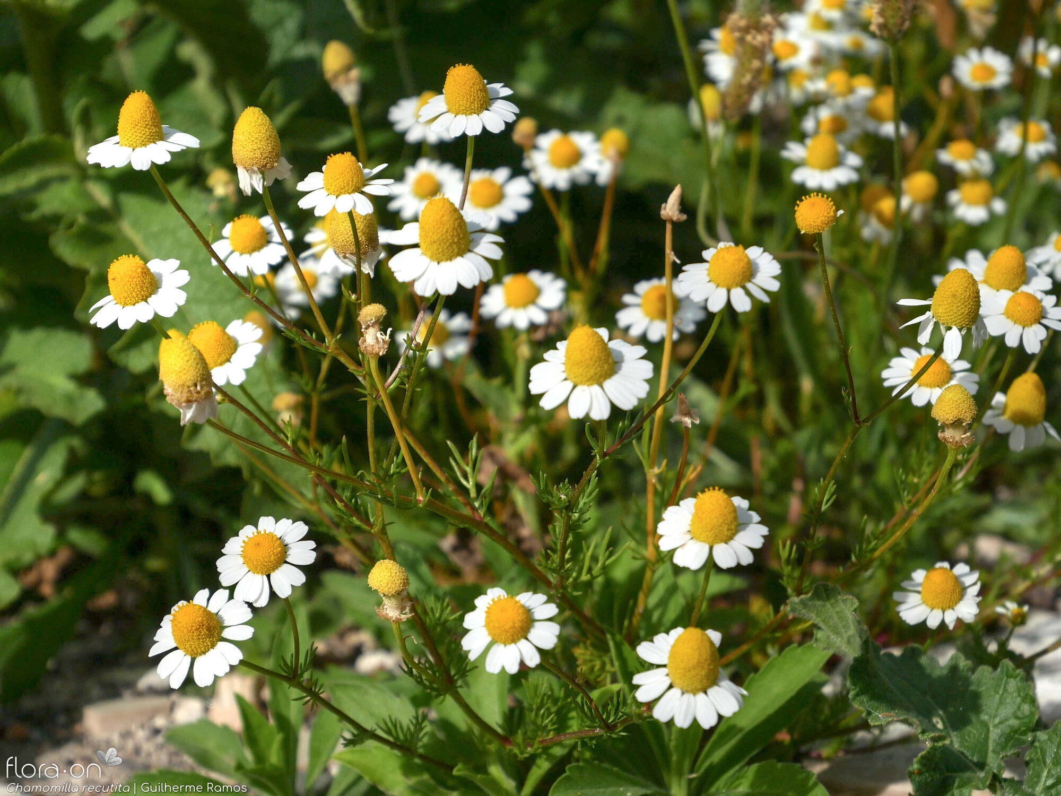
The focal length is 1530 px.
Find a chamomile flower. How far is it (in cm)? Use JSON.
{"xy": [592, 374], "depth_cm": 23.7}
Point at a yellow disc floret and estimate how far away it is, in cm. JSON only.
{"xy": [442, 230], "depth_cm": 23.6}
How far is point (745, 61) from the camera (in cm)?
30.6
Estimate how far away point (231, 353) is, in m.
0.26
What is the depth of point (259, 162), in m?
0.23
